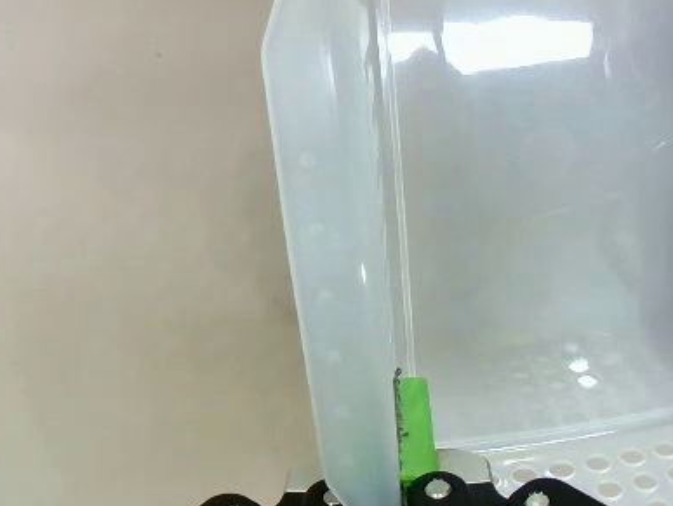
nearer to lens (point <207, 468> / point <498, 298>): point <498, 298>
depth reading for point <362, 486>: 3.8 inches
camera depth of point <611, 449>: 7.4 inches
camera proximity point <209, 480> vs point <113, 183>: point <113, 183>
